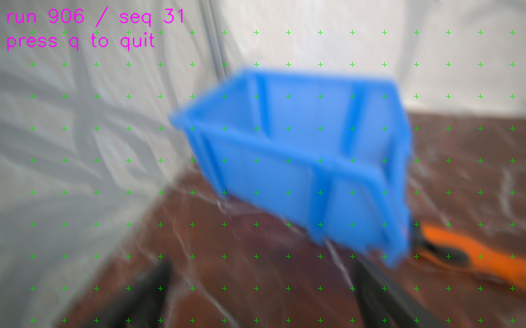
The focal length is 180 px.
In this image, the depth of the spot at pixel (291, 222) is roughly 22.5 cm.
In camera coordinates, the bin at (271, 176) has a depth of 18.3 cm.
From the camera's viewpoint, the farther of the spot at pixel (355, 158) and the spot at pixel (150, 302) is the spot at pixel (355, 158).
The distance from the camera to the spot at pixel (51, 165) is 21.8 cm.
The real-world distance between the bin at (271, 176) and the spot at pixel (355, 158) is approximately 16.1 cm.
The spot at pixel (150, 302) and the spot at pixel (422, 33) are 48.4 cm apart.
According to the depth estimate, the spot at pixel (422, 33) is 31.8 cm from the camera.
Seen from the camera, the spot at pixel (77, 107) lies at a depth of 23.3 cm.
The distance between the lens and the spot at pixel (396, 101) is 20.8 cm.
